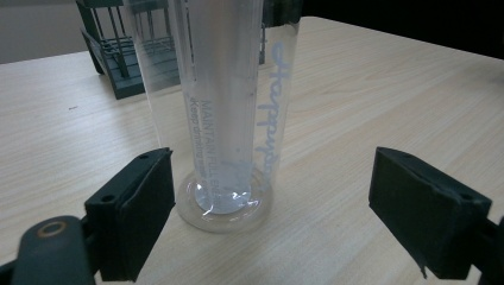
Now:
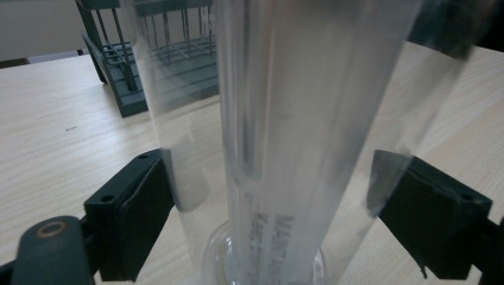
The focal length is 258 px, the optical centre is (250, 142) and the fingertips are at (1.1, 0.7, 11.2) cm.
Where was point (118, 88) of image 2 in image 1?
[113, 75]
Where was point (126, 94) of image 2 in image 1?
[120, 80]
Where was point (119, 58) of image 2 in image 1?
[113, 50]
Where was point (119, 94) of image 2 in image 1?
[114, 80]
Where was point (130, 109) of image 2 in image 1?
[123, 92]
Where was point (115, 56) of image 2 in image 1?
[110, 48]
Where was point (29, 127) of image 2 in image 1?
[36, 107]
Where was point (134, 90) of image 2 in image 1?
[127, 77]
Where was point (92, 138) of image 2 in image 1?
[91, 114]
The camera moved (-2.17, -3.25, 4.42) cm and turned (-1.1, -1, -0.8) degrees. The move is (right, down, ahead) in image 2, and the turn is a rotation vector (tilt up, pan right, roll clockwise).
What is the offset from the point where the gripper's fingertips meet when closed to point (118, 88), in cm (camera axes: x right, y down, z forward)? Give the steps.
Match in image 1: (113, 75)
Lens distortion: small
With the camera's turn undone = (113, 75) rotated by (1.1, 1, 0.8) degrees = (119, 68)
Shift in y = 68 − 88 = -20 px
Pixels from centre = 68 − 142 = -74 px
Depth = (focal length × move down − pixels from centre × move ahead) ÷ shift = (258 × (-3.25) − (-74) × 4.42) ÷ (-20) = (-838.5 − (-327.08)) ÷ (-20) = -511.42 ÷ (-20) = 25.6 cm
Right of the camera = (x − centre x) × depth ÷ focal length = (118 − 250) × 25.6 ÷ 258 = -13.1 cm
Down from the camera = (y − centre y) × depth ÷ focal length = (88 − 142) × 25.6 ÷ 258 = -5.4 cm
From the fingertips = (right, down, depth) − fingertips = (-13.1, -5.4, 25.6) − (1.1, 0.7, 11.2) = (-14.2, -6.1, 14.4) cm
Between the fingers? no
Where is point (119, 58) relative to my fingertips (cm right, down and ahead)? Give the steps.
Match in image 1: (113, 50)
Lens distortion: small
With the camera's turn undone = (113, 50) rotated by (1.1, 1, 0.8) degrees = (119, 43)
Shift in y = 43 − 58 = -15 px
Pixels from centre = 43 − 142 = -99 px
Depth = (focal length × move down − pixels from centre × move ahead) ÷ shift = (258 × (-3.25) − (-99) × 4.42) ÷ (-15) = (-838.5 − (-437.58)) ÷ (-15) = -400.92 ÷ (-15) = 26.7 cm
Right of the camera = (x − centre x) × depth ÷ focal length = (119 − 250) × 26.7 ÷ 258 = -13.6 cm
Down from the camera = (y − centre y) × depth ÷ focal length = (58 − 142) × 26.7 ÷ 258 = -8.7 cm
From the fingertips = (right, down, depth) − fingertips = (-13.6, -8.7, 26.7) − (1.1, 0.7, 11.2) = (-14.7, -9.4, 15.5) cm
Between the fingers? no
